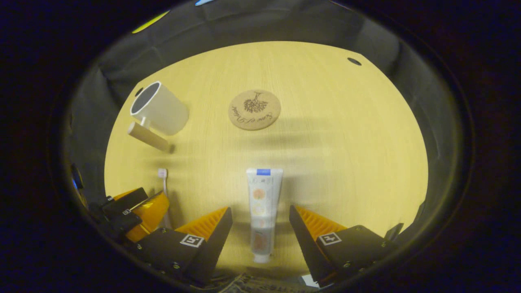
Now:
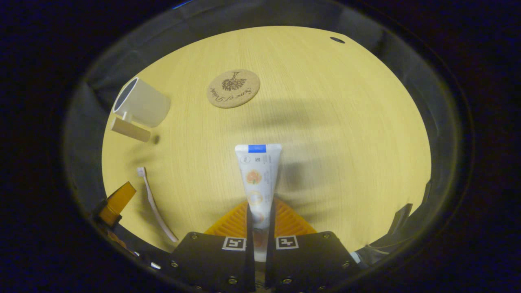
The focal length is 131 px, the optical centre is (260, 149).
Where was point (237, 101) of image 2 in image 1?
[258, 124]
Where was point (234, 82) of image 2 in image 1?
[256, 104]
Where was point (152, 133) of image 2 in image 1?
[169, 142]
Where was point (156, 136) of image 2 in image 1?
[172, 146]
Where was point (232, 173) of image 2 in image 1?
[247, 191]
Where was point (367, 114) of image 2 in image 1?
[373, 142]
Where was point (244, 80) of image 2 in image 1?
[266, 103]
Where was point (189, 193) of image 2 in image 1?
[202, 203]
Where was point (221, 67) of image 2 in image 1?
[243, 84]
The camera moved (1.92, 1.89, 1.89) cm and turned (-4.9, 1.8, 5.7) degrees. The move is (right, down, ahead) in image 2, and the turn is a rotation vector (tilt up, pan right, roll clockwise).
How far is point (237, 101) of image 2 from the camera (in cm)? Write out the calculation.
Match in image 1: (258, 124)
Lens distortion: too large to triangulate
Estimated depth: about 18.5 cm
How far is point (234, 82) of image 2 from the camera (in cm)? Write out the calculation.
Match in image 1: (256, 104)
Lens distortion: too large to triangulate
Estimated depth: about 19.3 cm
